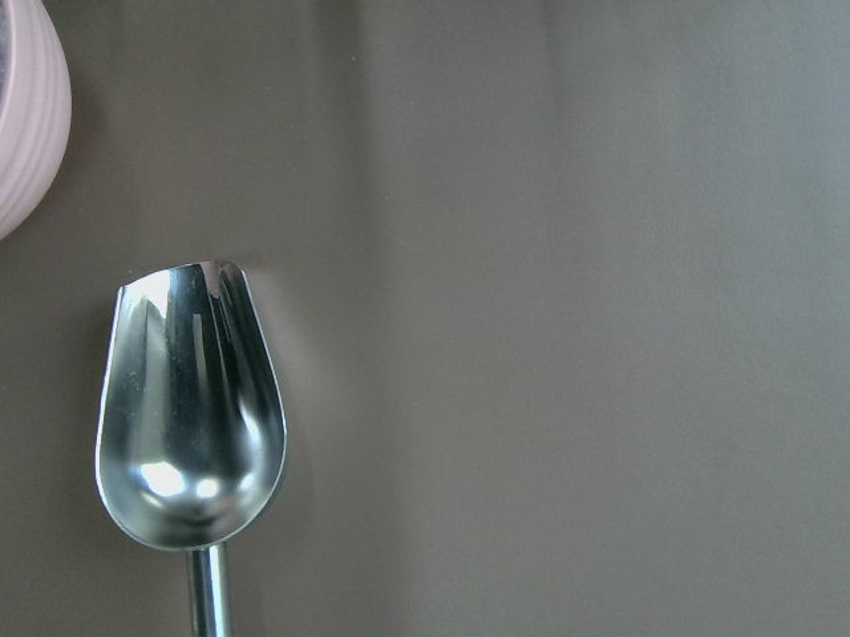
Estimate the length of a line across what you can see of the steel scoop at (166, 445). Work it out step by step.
Physical size: about 9.8 cm
Edge pixels: (96, 441), (285, 454)
Size in pixels = sqrt((285 - 96)^2 + (454 - 441)^2) = 189 px
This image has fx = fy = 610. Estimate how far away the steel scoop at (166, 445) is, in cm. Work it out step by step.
Distance = focal length * physical size / size in pixels = 610 * 9.8 / 189 = 31.6 cm
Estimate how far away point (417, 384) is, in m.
0.335
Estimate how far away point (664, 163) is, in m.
0.330
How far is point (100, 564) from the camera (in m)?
0.342
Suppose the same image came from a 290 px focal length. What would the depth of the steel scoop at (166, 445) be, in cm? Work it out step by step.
Distance = focal length * physical size / size in pixels = 290 * 9.8 / 189 = 15.0 cm
